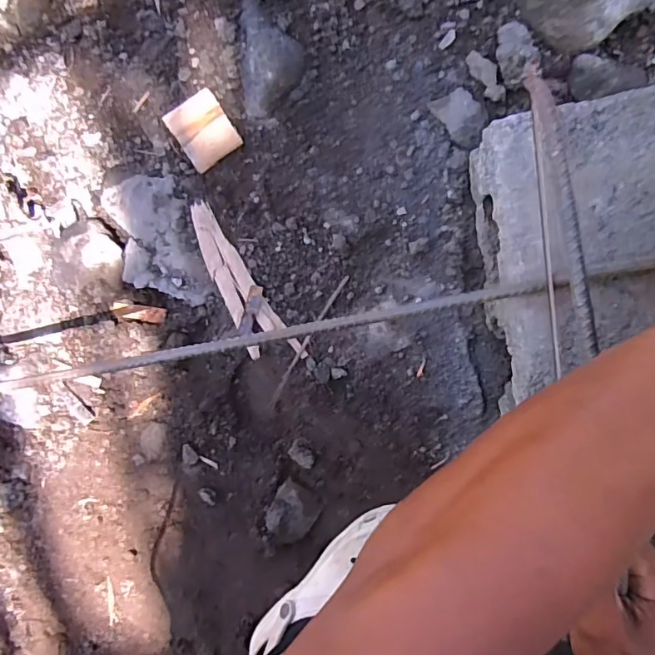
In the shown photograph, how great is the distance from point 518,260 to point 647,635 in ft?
0.873

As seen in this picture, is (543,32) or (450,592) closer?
(450,592)

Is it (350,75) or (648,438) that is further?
(350,75)

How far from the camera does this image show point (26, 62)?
1.742 ft

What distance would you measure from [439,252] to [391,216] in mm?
61

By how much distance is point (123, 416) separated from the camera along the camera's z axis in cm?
53.8

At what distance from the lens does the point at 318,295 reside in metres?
0.528

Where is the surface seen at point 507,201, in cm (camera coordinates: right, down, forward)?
(13.9, -9.6, 39.9)

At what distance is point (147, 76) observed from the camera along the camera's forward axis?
52.9 centimetres

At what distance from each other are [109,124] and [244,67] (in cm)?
15.1

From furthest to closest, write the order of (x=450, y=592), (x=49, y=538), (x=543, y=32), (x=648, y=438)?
1. (x=49, y=538)
2. (x=543, y=32)
3. (x=648, y=438)
4. (x=450, y=592)

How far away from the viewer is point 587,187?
39.0cm

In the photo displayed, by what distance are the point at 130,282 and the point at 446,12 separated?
410 millimetres

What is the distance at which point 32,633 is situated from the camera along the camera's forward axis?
1.874 ft

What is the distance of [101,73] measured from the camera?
0.533 metres

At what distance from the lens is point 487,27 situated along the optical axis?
0.505m

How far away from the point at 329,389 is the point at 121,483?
0.827ft

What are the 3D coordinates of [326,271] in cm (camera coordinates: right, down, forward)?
(-0.1, -5.6, 52.7)

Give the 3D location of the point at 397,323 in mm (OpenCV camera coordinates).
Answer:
(71, -2, 512)

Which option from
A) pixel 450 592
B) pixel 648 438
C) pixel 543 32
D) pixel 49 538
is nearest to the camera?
pixel 450 592

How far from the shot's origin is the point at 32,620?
0.573 m

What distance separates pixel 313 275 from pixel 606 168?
0.271 m

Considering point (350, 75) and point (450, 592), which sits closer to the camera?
point (450, 592)
